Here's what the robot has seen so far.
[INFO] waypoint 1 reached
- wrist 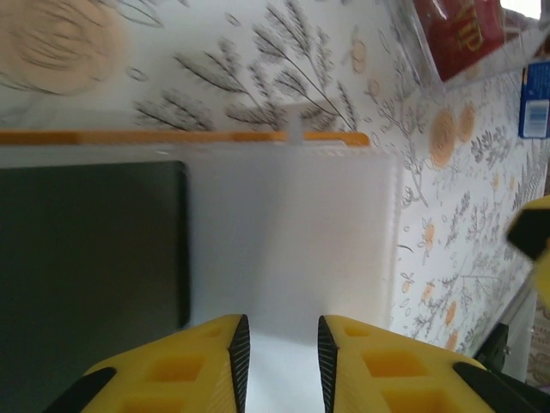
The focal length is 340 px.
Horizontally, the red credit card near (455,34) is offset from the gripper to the right.
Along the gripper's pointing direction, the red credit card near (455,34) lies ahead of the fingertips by 12.5 centimetres.
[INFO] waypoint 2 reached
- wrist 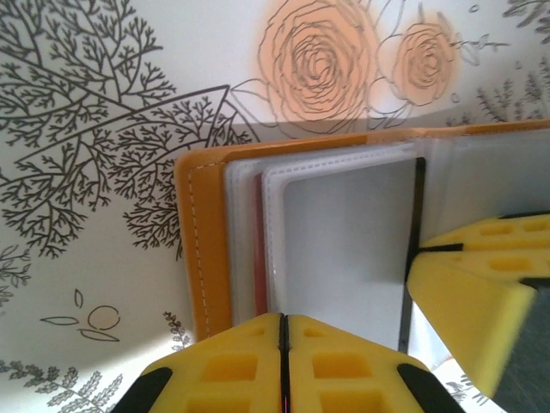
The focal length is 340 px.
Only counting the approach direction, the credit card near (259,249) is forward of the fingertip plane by 0.8 centimetres.
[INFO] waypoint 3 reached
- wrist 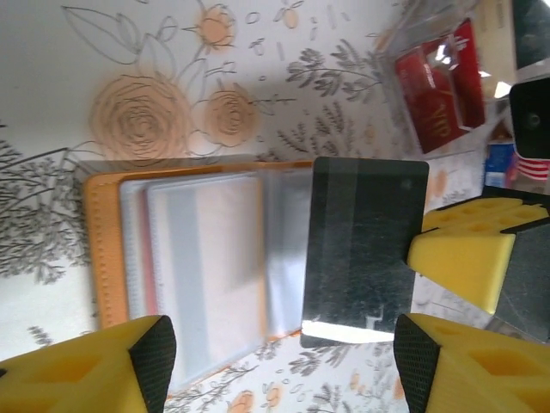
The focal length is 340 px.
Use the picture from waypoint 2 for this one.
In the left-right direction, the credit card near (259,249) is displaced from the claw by 0.7 centimetres left.
